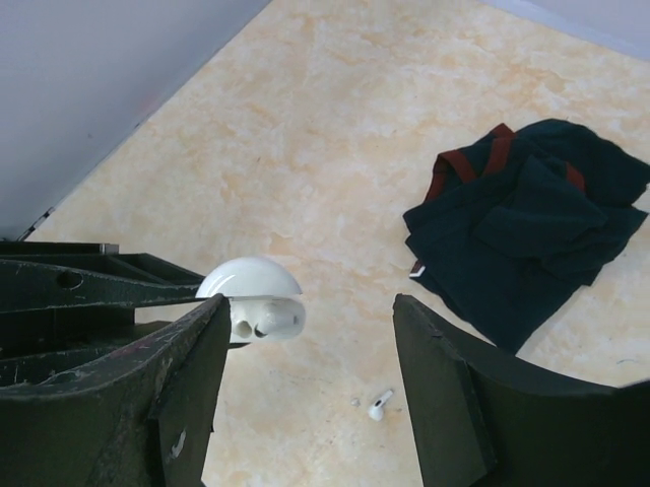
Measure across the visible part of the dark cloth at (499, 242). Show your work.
True size: about 23.0 cm
Opposite edges: (449, 308), (587, 128)
Size in the image = sqrt((587 - 449)^2 + (308 - 128)^2) = 227 px
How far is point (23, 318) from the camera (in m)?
0.171
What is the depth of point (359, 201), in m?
0.491
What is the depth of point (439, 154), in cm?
46.5
